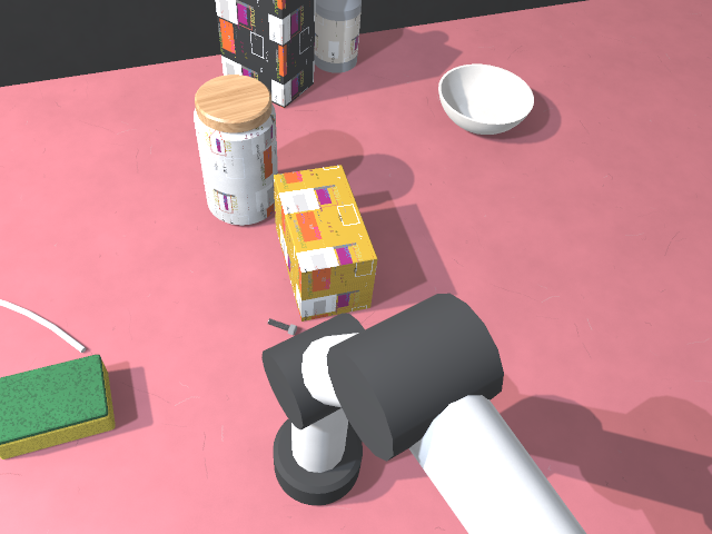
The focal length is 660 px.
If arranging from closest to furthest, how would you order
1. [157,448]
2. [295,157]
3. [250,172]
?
[157,448] < [250,172] < [295,157]

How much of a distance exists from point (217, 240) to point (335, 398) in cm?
37.1

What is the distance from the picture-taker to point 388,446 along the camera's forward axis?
0.881 ft

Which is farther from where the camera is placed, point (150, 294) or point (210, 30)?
point (210, 30)

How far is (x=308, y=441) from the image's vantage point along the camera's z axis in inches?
17.97

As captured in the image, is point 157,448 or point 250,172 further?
point 250,172

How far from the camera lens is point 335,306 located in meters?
0.619

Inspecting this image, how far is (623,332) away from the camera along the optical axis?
2.104ft

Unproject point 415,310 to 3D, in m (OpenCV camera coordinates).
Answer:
(0.026, 0.019, 0.288)

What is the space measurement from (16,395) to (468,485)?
0.408m

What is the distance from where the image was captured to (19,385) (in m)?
0.531

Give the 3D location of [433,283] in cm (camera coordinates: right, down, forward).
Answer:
(7.8, 1.6, 66.3)

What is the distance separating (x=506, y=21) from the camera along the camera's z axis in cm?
96.9

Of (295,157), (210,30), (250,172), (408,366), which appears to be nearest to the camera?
(408,366)

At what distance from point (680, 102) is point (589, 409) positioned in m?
0.502

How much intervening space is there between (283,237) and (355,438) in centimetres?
22.0

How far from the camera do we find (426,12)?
4.297 feet

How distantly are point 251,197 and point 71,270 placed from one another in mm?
189

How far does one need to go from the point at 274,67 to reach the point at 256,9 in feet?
0.226

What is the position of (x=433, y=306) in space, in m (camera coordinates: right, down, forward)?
(0.034, 0.017, 0.288)

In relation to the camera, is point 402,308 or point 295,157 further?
point 295,157

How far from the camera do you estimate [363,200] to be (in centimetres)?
72.6

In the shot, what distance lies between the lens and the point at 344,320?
41.3 centimetres
